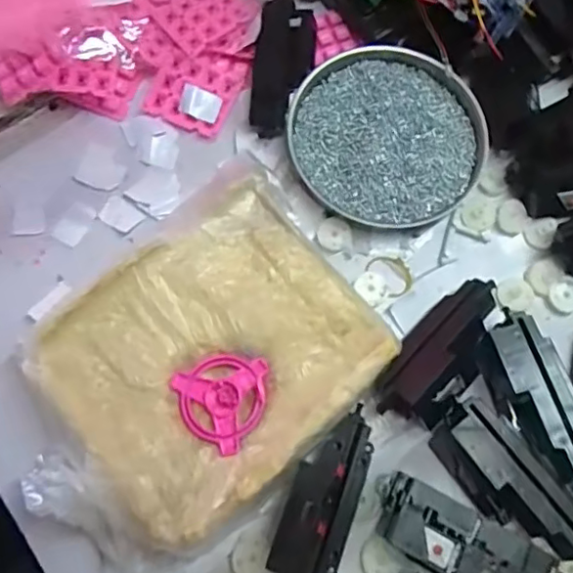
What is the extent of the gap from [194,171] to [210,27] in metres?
0.106

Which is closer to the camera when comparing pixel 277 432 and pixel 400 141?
pixel 277 432

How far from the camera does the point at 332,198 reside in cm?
40.7

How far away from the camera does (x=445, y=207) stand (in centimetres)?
39.7

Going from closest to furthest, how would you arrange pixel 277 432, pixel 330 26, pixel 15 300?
pixel 277 432 → pixel 15 300 → pixel 330 26

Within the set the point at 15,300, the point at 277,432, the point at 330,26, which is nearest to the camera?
the point at 277,432

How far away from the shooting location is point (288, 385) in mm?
367

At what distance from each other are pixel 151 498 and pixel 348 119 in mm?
276

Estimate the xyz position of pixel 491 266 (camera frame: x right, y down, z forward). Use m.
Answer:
(0.141, -0.015, 0.408)

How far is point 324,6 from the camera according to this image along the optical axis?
0.447 metres

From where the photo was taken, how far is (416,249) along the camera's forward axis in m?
0.410

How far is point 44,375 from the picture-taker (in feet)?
1.164

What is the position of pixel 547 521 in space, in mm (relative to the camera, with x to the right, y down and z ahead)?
(140, 125, 335)

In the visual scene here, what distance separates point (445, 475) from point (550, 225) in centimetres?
18.1

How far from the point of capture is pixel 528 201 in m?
0.401

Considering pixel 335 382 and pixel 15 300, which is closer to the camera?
pixel 335 382

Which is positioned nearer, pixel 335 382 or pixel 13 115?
pixel 335 382

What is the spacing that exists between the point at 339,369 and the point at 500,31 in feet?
0.827

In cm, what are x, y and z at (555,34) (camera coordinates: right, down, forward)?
(19.7, -18.4, 41.5)

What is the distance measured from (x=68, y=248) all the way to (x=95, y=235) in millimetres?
19

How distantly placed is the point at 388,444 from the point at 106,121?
29.4 cm

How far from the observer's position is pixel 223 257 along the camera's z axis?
14.93 inches

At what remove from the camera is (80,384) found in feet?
1.182
